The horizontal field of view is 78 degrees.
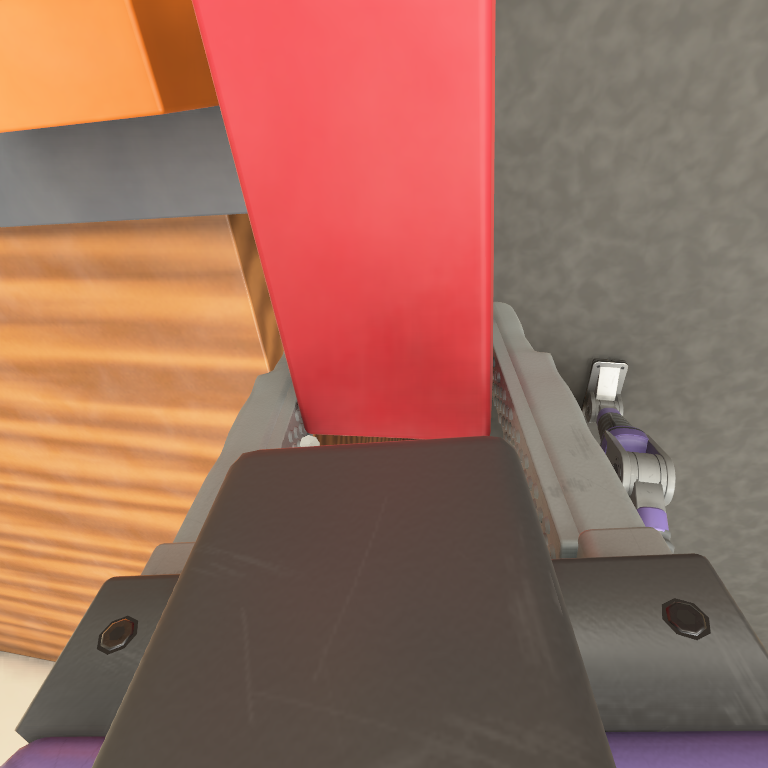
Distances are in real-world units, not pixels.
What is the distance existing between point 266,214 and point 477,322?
0.152 ft

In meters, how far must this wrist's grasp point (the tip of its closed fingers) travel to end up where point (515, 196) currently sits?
1.026

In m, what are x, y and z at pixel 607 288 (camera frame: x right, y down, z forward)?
(0.534, -0.228, 1.136)

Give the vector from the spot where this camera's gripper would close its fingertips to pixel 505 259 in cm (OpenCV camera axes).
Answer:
(28.7, -28.3, 98.1)

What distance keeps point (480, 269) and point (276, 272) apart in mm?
41

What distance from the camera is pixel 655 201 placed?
1015mm

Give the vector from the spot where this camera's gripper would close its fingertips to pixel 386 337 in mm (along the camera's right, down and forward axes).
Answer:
(-6, 8, -66)

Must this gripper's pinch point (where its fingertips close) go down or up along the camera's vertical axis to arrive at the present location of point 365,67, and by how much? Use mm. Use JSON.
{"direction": "up", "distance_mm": 32}

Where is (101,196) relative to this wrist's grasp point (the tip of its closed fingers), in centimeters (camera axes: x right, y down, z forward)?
(-17.1, -9.1, 11.0)

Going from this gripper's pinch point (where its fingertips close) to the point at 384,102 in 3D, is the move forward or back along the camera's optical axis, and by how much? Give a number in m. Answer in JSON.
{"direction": "back", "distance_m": 0.090}

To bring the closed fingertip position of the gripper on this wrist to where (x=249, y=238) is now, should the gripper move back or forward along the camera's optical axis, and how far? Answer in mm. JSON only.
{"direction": "forward", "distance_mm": 154}

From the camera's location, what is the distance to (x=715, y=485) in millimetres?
1382

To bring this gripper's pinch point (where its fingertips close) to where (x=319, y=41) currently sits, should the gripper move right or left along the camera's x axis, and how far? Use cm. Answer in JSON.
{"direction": "left", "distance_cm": 1.7}

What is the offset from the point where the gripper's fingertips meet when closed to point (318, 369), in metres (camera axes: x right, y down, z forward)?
(-0.022, 0.015, -0.058)

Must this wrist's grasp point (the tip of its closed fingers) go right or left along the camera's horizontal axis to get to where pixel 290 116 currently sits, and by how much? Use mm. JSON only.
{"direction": "left", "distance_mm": 23}

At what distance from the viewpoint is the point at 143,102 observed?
0.584ft

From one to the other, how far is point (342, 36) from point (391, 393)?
6.7 cm

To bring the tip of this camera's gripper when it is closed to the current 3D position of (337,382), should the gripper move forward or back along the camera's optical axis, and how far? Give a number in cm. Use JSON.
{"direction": "back", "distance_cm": 5.7}

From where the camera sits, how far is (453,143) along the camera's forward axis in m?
0.078

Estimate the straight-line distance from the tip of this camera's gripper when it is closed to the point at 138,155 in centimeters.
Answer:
19.9
